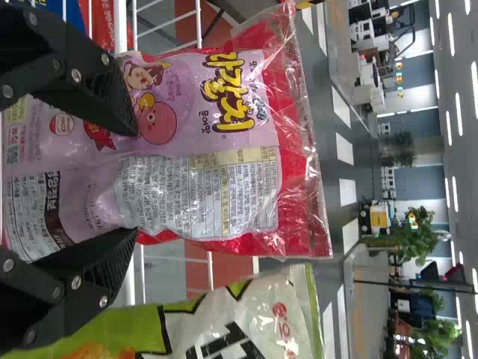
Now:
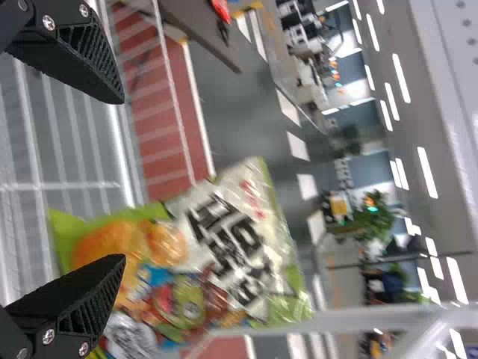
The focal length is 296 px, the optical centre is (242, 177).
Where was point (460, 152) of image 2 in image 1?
out of view
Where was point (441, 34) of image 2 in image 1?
out of view
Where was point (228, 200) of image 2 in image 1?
[251, 334]
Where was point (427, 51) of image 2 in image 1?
out of view
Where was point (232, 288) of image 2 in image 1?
out of view
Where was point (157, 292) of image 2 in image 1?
out of view
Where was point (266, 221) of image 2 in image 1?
out of view
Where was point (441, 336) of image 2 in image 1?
out of view
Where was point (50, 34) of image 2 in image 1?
on the gripper
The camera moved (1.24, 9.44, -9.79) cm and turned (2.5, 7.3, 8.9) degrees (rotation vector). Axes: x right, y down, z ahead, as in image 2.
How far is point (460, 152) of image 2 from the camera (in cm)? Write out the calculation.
In image 1: out of view, so can't triangulate
Depth by eye ≈ 22.9 cm
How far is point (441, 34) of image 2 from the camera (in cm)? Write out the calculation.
In image 1: out of view, so can't triangulate
Depth by eye ≈ 23.3 cm
